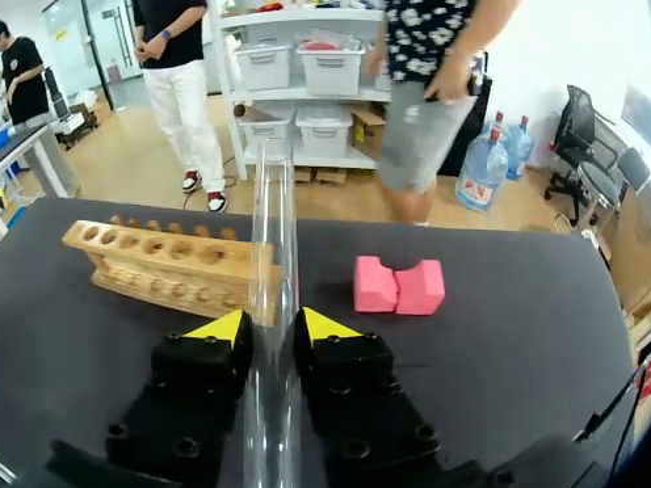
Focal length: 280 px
est. distance the pink foam block at pixel (399,284) to the rack at pixel (169,264) ... 214mm
camera-to-pixel (223,143) distance ... 2003mm
far object the rack at pixel (169,264) vs the pink foam block at pixel (399,284) ... the pink foam block
pixel (213,184) observed depth ... 1447mm
pixel (365,176) vs pixel (473,400) depth delta ... 1496mm
